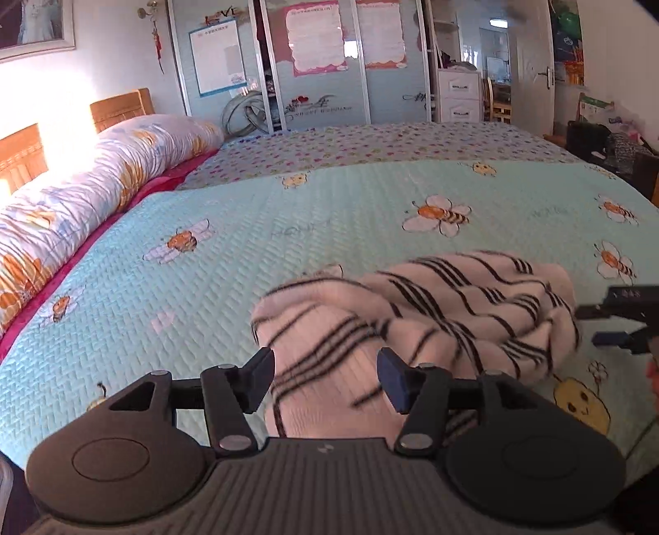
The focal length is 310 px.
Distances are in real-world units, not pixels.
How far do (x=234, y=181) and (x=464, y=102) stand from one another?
206.2 centimetres

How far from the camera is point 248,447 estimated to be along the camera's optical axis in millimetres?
59

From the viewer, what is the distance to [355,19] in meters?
1.650

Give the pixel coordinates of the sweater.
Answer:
[416, 313]

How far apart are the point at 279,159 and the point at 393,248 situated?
772mm

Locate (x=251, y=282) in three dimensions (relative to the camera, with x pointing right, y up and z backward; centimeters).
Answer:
(-11.7, -0.5, -47.8)

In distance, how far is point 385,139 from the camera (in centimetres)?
114.5

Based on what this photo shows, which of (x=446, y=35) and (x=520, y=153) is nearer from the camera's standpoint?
(x=520, y=153)

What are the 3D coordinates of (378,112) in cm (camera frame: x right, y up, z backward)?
(41.6, 129.6, -211.3)

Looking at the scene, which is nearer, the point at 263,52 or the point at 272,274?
the point at 272,274

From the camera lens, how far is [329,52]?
182.1 cm

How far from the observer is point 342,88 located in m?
2.003

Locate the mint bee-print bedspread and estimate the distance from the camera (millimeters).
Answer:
(330, 214), 632 millimeters

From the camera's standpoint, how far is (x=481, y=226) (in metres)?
0.520

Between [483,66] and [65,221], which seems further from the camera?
[483,66]

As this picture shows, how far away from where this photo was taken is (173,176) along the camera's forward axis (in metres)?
1.068

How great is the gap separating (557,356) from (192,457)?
0.303 meters

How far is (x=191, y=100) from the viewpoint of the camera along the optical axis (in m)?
2.020

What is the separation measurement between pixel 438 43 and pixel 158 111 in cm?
228.4
